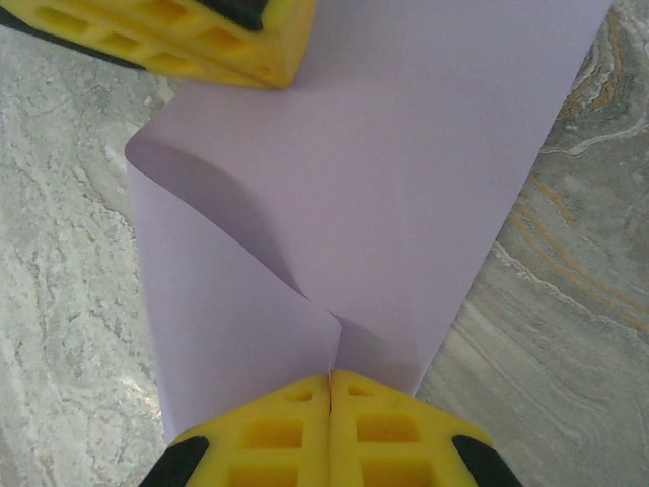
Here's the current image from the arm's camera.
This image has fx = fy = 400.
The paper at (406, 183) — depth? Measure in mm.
103 mm.
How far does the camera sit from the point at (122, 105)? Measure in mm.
123 mm.
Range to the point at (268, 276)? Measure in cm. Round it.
10 cm.
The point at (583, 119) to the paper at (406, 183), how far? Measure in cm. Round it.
5 cm.
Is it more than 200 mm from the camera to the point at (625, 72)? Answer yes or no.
No.
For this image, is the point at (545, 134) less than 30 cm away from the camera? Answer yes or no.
Yes.
